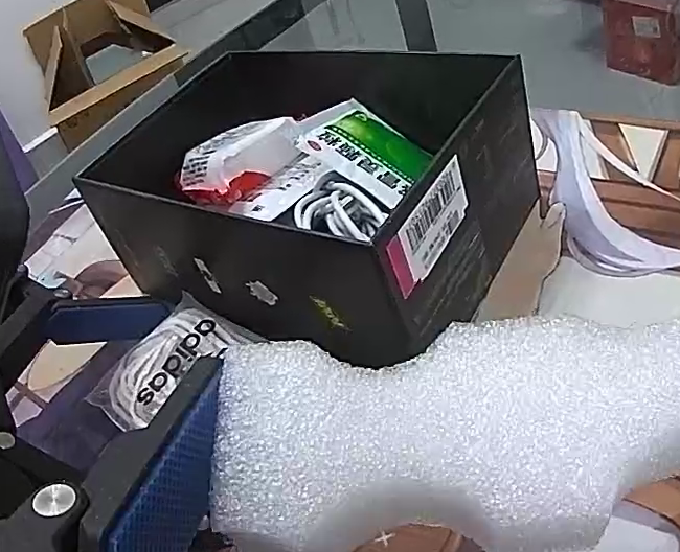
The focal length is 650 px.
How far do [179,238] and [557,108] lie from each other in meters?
0.24

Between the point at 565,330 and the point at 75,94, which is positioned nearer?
the point at 565,330

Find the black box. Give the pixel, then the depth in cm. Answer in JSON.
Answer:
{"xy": [346, 249], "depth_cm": 19.3}

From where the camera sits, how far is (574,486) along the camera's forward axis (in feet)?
0.30

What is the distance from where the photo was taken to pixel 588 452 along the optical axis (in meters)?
0.10

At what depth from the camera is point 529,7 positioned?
0.49 meters

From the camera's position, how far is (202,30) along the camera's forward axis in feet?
7.00

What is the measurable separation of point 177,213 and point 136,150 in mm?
87

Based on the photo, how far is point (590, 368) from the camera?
102mm

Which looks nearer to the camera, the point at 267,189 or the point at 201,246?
the point at 201,246

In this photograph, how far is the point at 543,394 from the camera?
0.10 m

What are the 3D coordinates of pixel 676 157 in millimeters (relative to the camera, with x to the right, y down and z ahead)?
(162, -56, 277)

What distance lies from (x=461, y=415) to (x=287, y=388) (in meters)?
0.03

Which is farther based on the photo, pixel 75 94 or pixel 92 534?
pixel 75 94

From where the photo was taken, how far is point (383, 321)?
0.689 feet

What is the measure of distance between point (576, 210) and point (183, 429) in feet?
0.74

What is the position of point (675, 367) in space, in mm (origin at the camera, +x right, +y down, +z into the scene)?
(56, 17, 98)

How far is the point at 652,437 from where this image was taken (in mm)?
94
